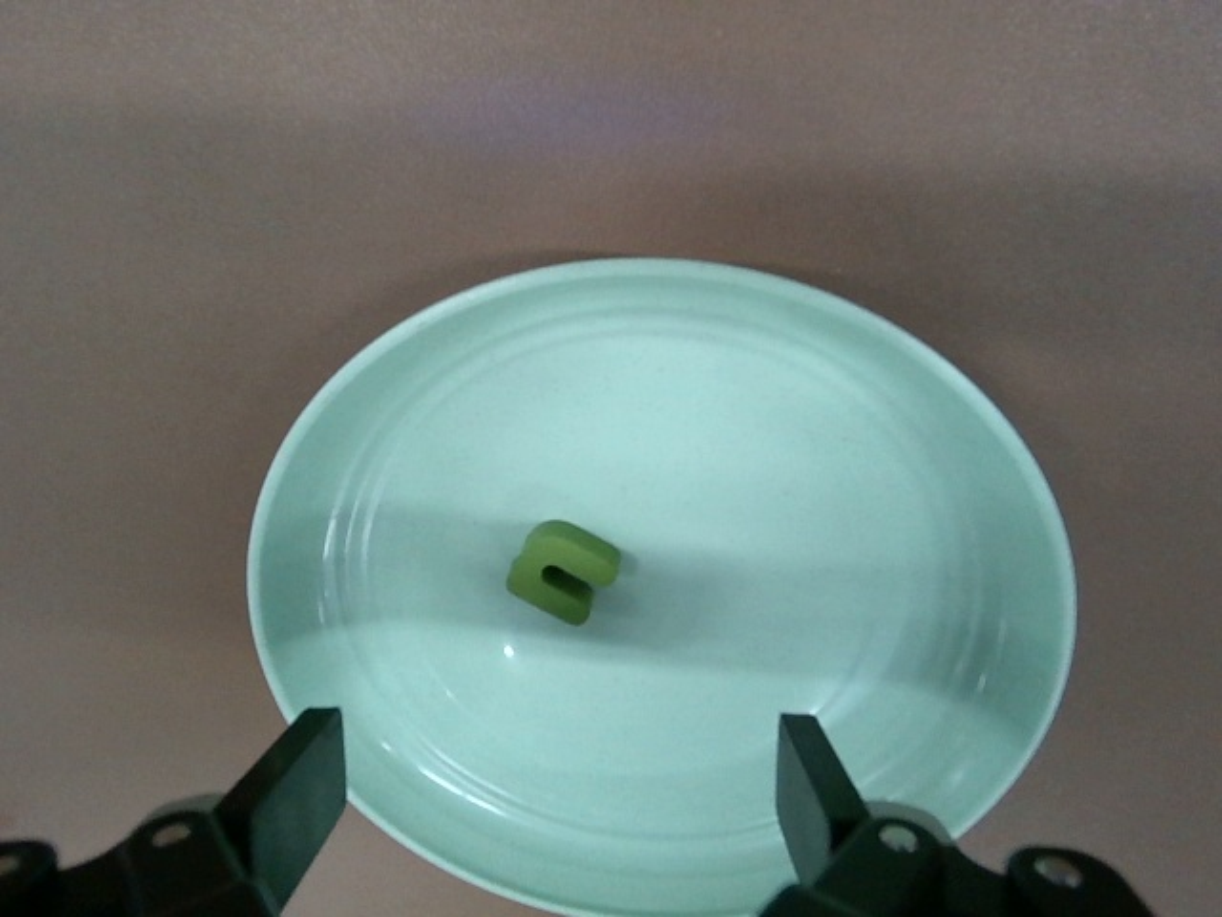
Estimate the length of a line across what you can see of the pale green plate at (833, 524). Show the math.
True size ≈ 19.1 cm
Opposite edges: (249, 587), (1072, 587)
Size in pixels = 1072 - 249 = 823 px
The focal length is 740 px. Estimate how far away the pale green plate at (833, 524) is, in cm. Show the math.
Depth = focal length × true size / size in pixels = 740 × 19.1 / 823 = 17.2 cm
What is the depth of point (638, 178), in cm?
15.8
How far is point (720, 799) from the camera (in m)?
0.225
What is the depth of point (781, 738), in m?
0.140
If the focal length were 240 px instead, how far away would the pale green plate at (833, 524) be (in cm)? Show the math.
Depth = focal length × true size / size in pixels = 240 × 19.1 / 823 = 5.6 cm
